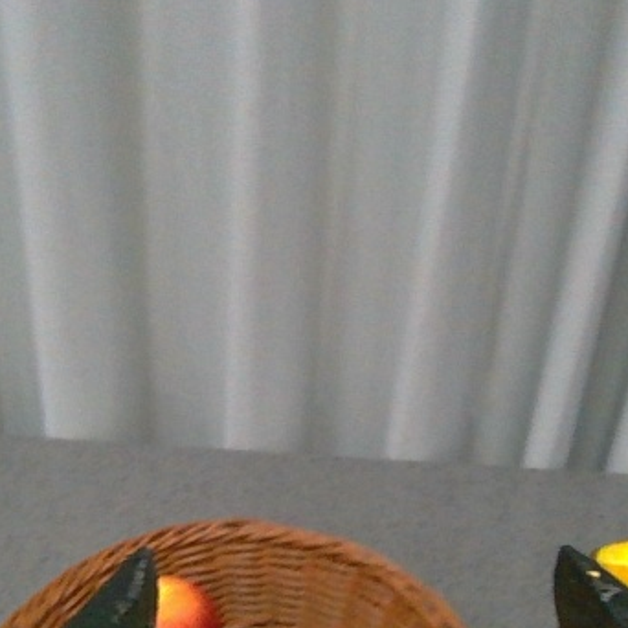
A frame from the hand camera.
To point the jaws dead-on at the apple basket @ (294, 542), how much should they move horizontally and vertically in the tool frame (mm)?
right by 3mm, down by 204mm
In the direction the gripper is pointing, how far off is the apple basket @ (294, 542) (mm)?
~242mm
